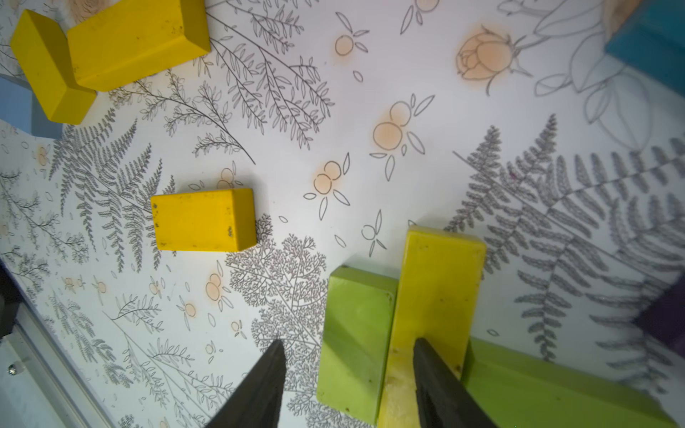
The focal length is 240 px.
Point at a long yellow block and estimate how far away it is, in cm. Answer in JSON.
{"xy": [443, 262], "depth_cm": 9.1}
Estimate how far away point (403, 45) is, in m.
0.100
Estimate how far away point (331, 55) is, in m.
0.110
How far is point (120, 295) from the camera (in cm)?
17.5
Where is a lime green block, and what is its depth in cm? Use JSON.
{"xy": [360, 305], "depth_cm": 10.4}
